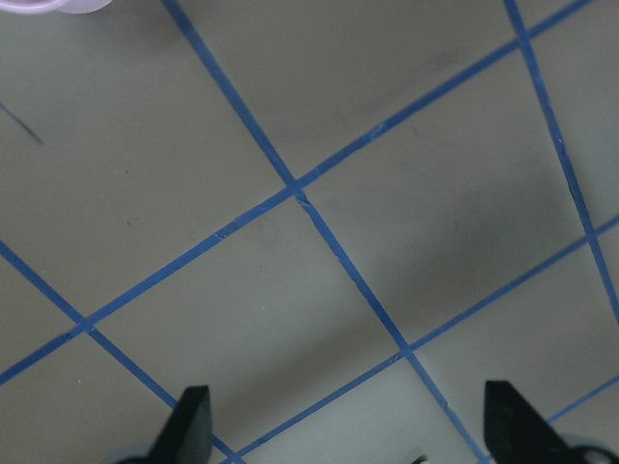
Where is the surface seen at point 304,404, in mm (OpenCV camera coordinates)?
(-13, 202, 513)

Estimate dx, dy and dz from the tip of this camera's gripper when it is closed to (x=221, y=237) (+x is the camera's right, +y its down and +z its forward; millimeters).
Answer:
(-99, -52, 257)

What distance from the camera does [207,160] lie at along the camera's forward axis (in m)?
0.387

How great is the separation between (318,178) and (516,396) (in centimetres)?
30.0

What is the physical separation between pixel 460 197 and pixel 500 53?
13.5cm

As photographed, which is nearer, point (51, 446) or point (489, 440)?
point (489, 440)

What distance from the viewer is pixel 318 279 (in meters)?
0.453

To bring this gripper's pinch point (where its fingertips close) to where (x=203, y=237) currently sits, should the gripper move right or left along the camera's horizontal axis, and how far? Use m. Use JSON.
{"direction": "left", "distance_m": 0.114}

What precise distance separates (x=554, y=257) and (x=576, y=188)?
0.081 m

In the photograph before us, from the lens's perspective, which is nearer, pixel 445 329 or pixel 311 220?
pixel 311 220

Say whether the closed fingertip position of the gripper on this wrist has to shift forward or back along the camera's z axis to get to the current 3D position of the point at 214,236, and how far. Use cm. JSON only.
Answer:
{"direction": "forward", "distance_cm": 25.6}

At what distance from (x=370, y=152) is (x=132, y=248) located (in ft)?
0.768

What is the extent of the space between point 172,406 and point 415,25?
1.464 feet

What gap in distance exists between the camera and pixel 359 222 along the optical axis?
43.6cm

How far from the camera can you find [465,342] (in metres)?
0.519

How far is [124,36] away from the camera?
1.114 feet

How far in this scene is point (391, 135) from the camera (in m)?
0.407

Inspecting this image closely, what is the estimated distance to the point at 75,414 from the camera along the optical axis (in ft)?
1.522

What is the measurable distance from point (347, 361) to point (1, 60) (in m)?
0.420

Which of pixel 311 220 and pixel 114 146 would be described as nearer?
pixel 114 146

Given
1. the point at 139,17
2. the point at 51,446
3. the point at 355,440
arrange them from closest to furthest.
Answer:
the point at 139,17 < the point at 51,446 < the point at 355,440

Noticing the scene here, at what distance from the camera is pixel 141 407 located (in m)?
0.475

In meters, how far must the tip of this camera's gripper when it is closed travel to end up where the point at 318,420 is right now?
0.402

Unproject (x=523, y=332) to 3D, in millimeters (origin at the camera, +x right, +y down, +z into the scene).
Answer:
(247, 122, 528)

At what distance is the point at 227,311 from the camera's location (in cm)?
44.9

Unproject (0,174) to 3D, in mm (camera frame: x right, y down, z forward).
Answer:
(-257, -45, 362)

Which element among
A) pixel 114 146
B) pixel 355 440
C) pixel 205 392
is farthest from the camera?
pixel 355 440
